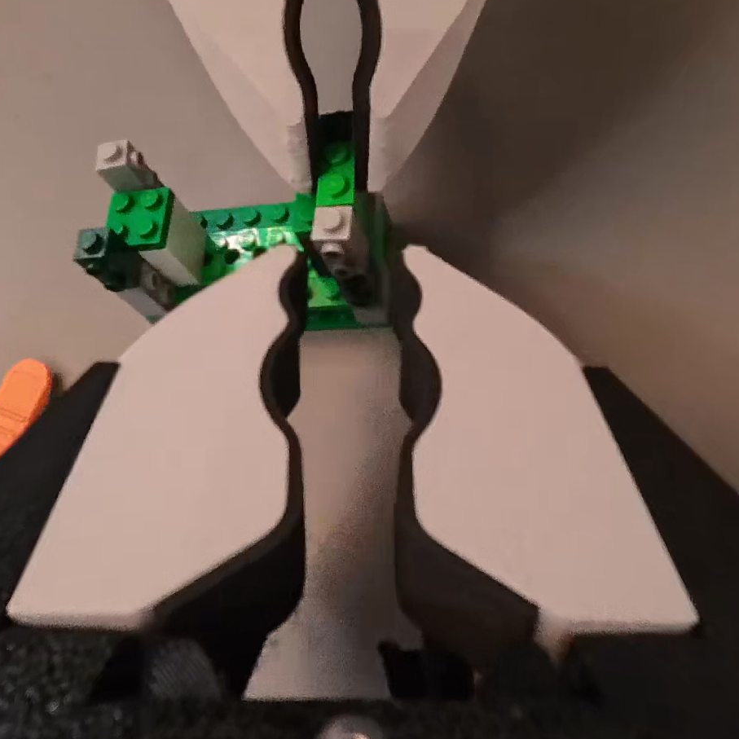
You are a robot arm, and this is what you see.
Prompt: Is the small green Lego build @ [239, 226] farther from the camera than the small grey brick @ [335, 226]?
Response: Yes

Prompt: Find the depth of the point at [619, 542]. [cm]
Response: 7.4 centimetres

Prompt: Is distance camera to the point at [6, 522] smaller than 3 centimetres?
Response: No

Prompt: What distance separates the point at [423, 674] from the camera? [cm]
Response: 14.8 centimetres

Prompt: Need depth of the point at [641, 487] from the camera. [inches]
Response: 3.1 inches

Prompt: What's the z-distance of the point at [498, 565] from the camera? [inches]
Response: 2.8 inches

